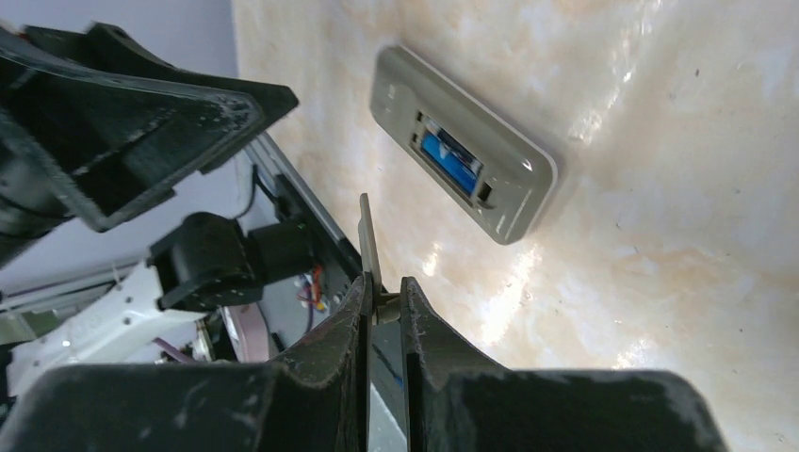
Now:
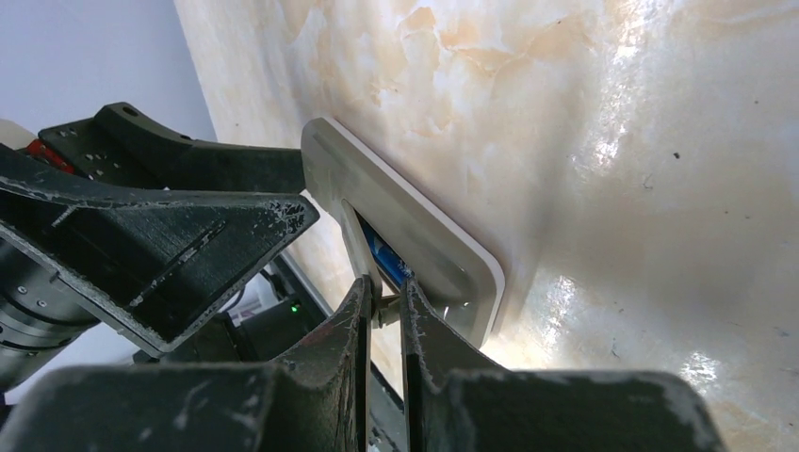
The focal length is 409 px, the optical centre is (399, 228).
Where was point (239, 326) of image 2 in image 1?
[247, 233]
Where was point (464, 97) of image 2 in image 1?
[543, 27]
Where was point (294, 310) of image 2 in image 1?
[300, 228]
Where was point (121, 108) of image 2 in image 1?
moved
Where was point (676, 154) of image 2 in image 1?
[697, 71]
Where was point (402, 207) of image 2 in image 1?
[469, 111]
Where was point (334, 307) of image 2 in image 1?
[344, 226]
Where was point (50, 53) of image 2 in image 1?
out of view
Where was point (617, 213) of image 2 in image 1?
[646, 115]
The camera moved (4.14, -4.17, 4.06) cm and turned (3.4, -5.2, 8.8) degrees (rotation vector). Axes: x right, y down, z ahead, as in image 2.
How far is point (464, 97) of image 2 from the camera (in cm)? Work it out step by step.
Same point in image 1: (543, 27)
Lens distortion: small
Corrected for the turn = (543, 27) rotated by (-3.4, 5.2, -8.8) degrees = (550, 28)
Shift in x = 550 − 464 = 86 px
Pixels from centre = 550 − 399 = 151 px
Depth = (focal length × move right − pixels from centre × move ahead) ÷ shift = (409 × 4.14 − 151 × 4.06) ÷ 86 = (1693.26 − 613.06) ÷ 86 = 1080.2 ÷ 86 = 12.6 cm
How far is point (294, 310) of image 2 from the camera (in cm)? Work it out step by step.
Same point in image 1: (300, 228)
Lens distortion: small
Corrected for the turn = (300, 228) rotated by (-3.4, 5.2, -8.8) degrees = (341, 264)
Shift in x = 341 − 294 = 47 px
Pixels from centre = 341 − 399 = -58 px
Depth = (focal length × move right − pixels from centre × move ahead) ÷ shift = (409 × 4.14 − (-58) × 4.06) ÷ 47 = (1693.26 − (-235.48)) ÷ 47 = 1928.74 ÷ 47 = 41.0 cm
